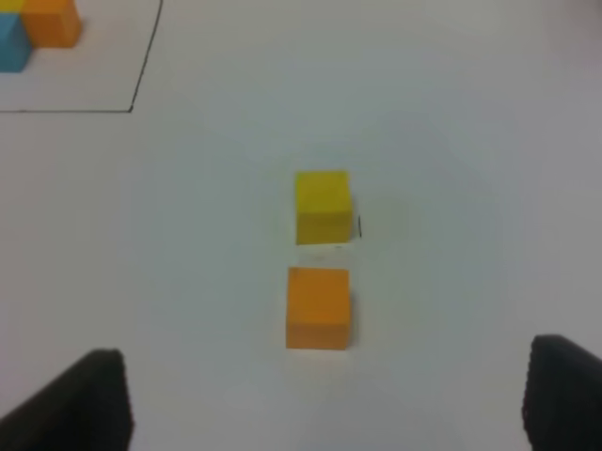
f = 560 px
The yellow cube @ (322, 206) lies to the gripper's right.
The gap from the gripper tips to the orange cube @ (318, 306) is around 23.7cm.
